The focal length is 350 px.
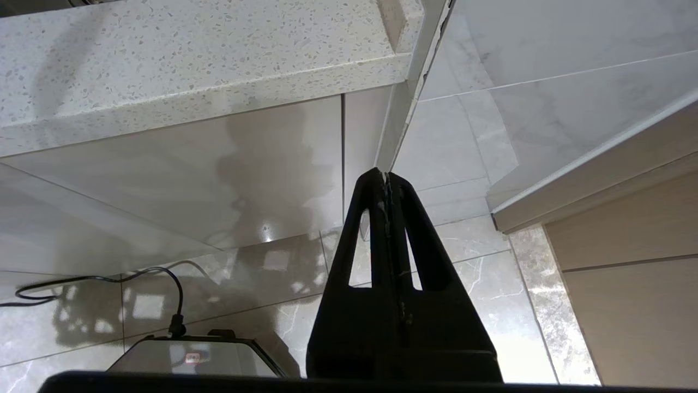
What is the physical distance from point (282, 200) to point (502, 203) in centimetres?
66.2

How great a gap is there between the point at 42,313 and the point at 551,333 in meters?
1.570

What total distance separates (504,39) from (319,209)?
62.5 centimetres

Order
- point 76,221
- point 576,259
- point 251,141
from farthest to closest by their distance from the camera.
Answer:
point 576,259 > point 76,221 > point 251,141

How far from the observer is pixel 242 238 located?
97.6 cm

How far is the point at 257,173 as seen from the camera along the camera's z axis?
0.547 metres

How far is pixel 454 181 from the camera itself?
0.700m

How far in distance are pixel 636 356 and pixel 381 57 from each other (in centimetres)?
109.6

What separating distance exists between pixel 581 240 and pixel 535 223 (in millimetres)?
139

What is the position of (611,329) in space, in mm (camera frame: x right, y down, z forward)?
(728, 360, 965)

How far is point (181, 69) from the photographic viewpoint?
0.266 m

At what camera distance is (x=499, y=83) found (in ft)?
1.195

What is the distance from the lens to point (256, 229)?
0.910 meters

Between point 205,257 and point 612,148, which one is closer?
point 612,148

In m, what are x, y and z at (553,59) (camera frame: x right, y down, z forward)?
(0.199, -0.138, 0.338)

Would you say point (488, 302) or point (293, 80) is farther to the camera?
point (488, 302)

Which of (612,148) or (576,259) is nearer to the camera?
(612,148)

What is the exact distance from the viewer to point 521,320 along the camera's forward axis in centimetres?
105.1

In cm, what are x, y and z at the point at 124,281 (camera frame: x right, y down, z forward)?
(-72.3, 25.7, 110.7)

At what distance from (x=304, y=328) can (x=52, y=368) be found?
761mm

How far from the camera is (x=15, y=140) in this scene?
273mm

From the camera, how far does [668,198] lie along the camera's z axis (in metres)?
0.719

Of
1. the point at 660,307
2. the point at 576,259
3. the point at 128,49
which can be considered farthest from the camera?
the point at 576,259
